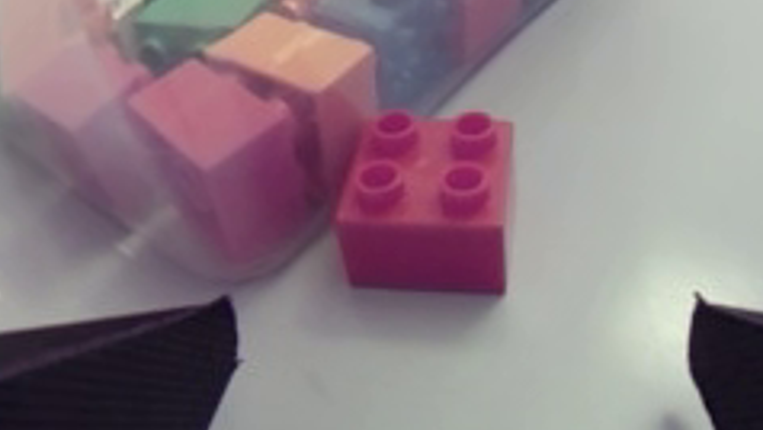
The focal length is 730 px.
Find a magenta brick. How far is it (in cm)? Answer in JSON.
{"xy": [421, 213], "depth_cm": 13.1}
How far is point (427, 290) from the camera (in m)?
0.140
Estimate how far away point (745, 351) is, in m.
0.087
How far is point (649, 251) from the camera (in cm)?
14.5
